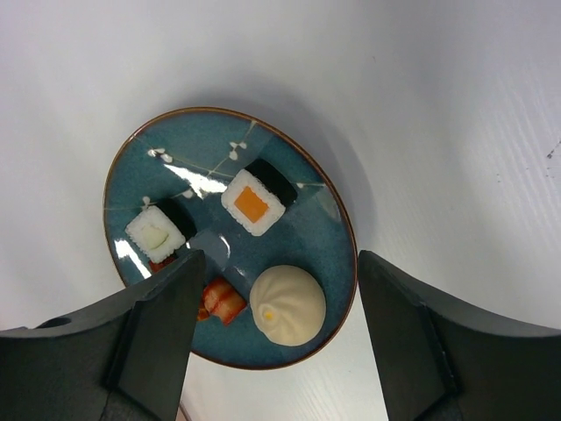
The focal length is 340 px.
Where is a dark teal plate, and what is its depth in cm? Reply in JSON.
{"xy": [184, 157], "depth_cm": 25.9}
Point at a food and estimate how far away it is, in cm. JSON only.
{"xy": [287, 298], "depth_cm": 23.3}
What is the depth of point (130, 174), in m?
0.270
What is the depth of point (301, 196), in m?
0.235
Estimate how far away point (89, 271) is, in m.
0.362
